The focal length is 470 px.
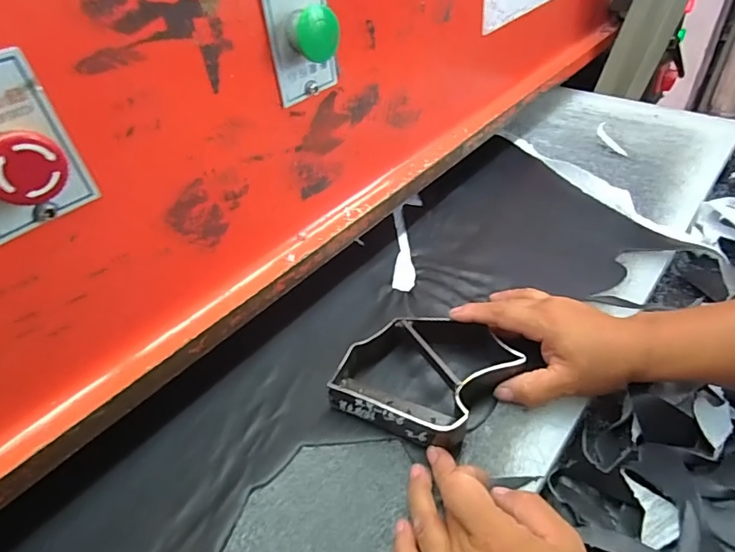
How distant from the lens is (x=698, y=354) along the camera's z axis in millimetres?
339

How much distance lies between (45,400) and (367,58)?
0.366m

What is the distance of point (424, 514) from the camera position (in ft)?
1.007

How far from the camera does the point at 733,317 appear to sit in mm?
341

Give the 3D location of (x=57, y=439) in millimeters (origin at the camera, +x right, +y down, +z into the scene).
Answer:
(-203, 107, 322)

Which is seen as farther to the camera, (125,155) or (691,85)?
(691,85)

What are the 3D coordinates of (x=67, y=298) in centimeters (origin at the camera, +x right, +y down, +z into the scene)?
(-19.2, 1.4, 30.9)

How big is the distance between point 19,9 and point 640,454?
47.6cm

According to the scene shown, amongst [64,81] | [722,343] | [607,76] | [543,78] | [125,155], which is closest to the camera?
[64,81]

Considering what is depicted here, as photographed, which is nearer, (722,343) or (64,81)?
(64,81)

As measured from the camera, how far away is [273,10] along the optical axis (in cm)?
32.8

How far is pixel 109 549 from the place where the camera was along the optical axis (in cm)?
33.6

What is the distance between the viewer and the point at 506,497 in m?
0.315

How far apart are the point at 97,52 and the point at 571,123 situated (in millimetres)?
670

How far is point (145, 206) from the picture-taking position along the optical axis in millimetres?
324

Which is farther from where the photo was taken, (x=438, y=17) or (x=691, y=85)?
(x=691, y=85)

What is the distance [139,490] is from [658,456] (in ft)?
1.270

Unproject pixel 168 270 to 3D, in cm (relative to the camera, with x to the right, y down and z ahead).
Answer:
(-14.8, -0.5, 35.8)

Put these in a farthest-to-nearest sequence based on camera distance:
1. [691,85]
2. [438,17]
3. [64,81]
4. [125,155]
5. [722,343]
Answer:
1. [691,85]
2. [438,17]
3. [722,343]
4. [125,155]
5. [64,81]

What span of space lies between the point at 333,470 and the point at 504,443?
13.1 cm

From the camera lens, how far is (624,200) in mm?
545

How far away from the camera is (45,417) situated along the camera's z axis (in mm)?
322

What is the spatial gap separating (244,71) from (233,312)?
18.9 cm
